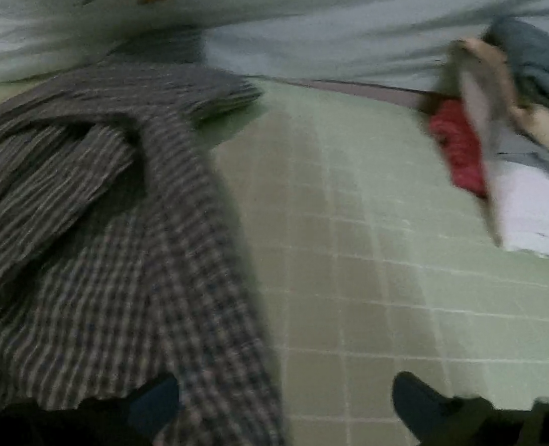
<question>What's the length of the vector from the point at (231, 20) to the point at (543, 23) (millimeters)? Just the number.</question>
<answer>480</answer>
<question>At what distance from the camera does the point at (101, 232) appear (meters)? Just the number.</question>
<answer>0.285</answer>
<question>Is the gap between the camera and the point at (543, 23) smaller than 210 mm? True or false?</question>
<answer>false</answer>
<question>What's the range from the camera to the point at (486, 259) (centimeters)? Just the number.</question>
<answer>33.4</answer>
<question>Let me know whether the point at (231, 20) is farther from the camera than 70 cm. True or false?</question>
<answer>false</answer>
